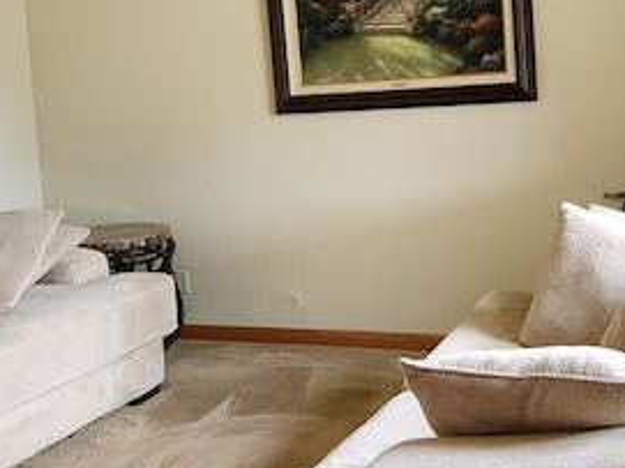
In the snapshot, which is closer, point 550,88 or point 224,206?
point 550,88

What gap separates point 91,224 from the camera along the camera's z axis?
186 inches

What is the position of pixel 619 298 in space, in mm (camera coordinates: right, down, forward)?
(747, 158, 2245)

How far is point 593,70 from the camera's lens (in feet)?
11.8

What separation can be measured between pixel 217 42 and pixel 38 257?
138 cm

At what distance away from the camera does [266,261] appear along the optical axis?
4379 mm

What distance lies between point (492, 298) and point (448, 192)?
102 cm

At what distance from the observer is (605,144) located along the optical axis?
3643 millimetres

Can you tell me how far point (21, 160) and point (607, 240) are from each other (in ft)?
10.5

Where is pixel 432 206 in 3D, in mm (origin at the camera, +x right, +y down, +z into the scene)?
(515, -120, 3991)

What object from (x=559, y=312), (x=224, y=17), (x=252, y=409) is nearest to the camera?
(x=559, y=312)

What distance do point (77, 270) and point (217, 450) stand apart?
940 millimetres

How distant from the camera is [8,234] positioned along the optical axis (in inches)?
135

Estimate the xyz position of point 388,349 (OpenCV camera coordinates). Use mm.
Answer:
(338, 501, 4151)

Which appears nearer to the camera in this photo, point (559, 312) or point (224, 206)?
point (559, 312)

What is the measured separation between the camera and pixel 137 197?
4.60 metres

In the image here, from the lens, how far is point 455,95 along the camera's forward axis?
12.6ft

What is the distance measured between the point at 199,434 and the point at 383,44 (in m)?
1.74

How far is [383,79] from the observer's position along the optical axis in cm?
395

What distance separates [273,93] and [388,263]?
92 cm

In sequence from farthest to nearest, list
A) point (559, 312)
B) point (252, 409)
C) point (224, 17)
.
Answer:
point (224, 17) > point (252, 409) > point (559, 312)

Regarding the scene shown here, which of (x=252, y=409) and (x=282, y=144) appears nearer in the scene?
(x=252, y=409)

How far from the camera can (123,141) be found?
4.57 meters
